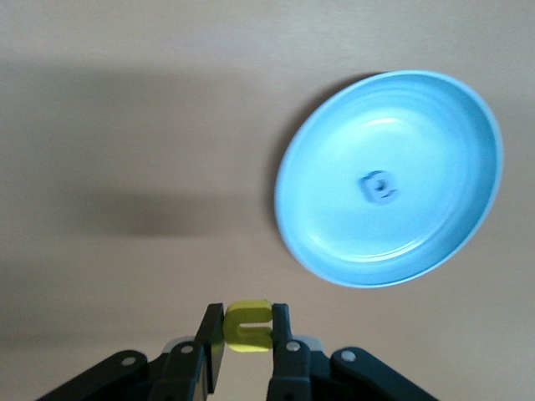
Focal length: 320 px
Q1. Planning a pinch grasp on the blue plate at x=390, y=171: how wide is it (centimeters)?
A1. 19.7

